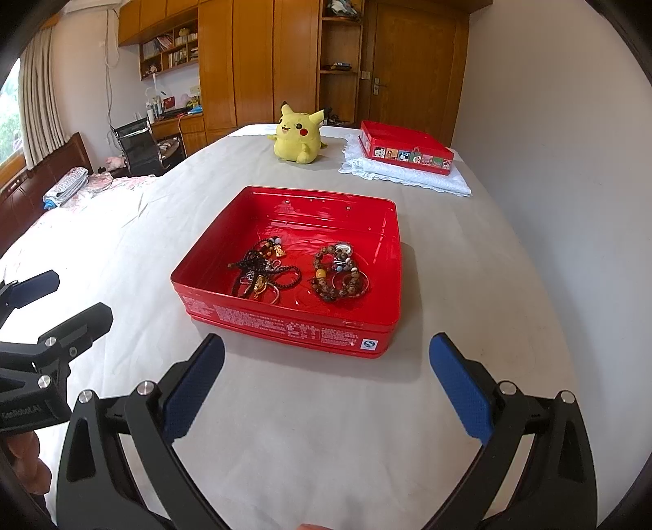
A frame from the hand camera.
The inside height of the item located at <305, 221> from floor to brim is 6.3 cm.
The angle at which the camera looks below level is 44 deg.
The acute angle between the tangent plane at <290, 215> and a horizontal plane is 80 deg.
